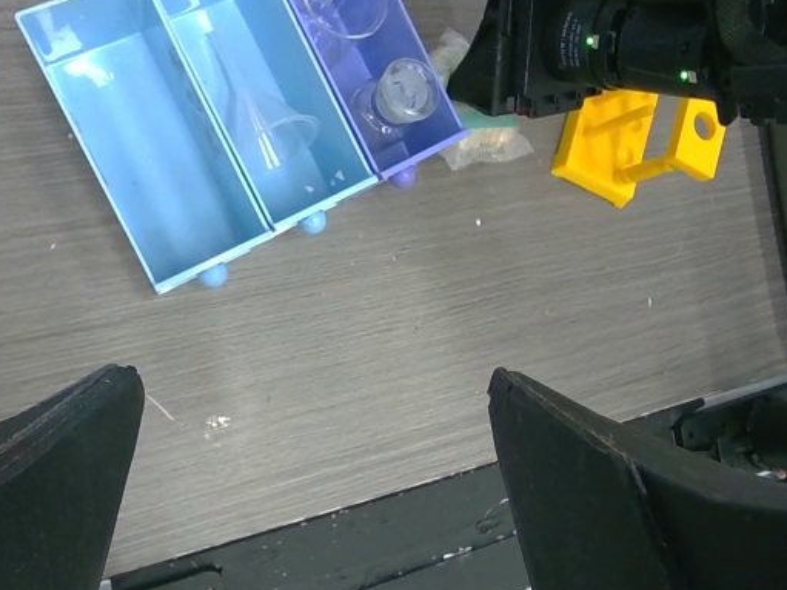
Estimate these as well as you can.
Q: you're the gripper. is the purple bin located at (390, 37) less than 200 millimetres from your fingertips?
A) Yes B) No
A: B
